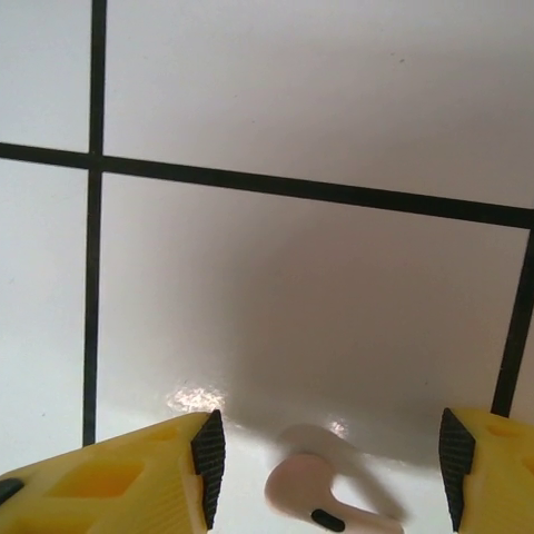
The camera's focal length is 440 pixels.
Q1. Compute the displacement from the fingertips to the pink bud seen at (305, 490) in the end-effector frame. Tell me briefly.
A1. Shift 0.6 cm left, 1.9 cm down and 0.1 cm forward.

